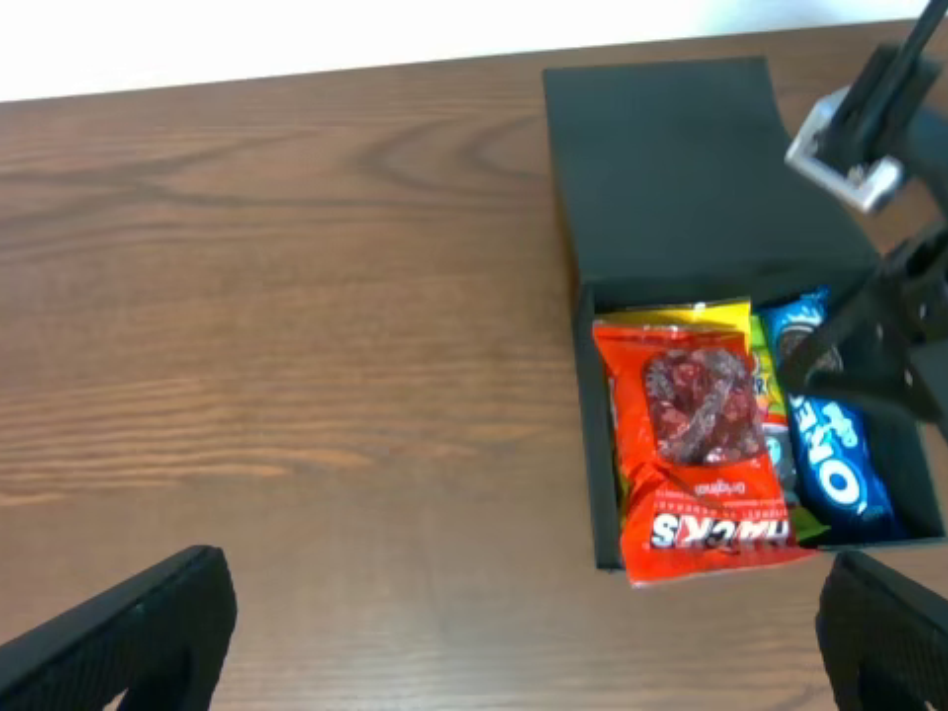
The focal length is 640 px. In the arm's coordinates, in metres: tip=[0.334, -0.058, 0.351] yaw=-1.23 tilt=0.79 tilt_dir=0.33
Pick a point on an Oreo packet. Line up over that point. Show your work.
Oreo packet: at (842, 492)
Going straight down, the gripper lands at: (509, 581)
Offset right in the picture ≈ 0.216 m
Offset up in the picture ≈ 0.056 m
Picture right, in the arm's axes = (cos(yaw), sin(yaw)) = (cos(-1.23), sin(-1.23)) = (0.334, -0.942)
Picture up, in the arm's axes = (-sin(yaw), cos(yaw)) = (0.942, 0.334)
Move = offset right × picture right + offset up × picture up = 0.216 × (0.334, -0.942) + 0.056 × (0.942, 0.334) = (0.125, -0.185) m
New position = tip + move = (0.334, -0.058) + (0.125, -0.185) = (0.459, -0.243) m
Distance to move = √(0.125² + (-0.185)²) = 0.223 m
Lined up to begin with (within 0.02 m)? 0.223 ≥ 0.02, so no
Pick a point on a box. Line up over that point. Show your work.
Box: at (698, 224)
Going straight down, the gripper lands at: (509, 581)
Offset right in the picture ≈ 0.129 m
Offset up in the picture ≈ 0.238 m
Picture right, in the arm's axes = (cos(yaw), sin(yaw)) = (cos(-1.23), sin(-1.23)) = (0.334, -0.942)
Picture up, in the arm's axes = (-sin(yaw), cos(yaw)) = (0.942, 0.334)
Move = offset right × picture right + offset up × picture up = 0.129 × (0.334, -0.942) + 0.238 × (0.942, 0.334) = (0.267, -0.042) m
New position = tip + move = (0.334, -0.058) + (0.267, -0.042) = (0.601, -0.100) m
Distance to move = √(0.267² + (-0.042)²) = 0.270 m
Lined up to begin with (within 0.02 m)? 0.270 ≥ 0.02, so no
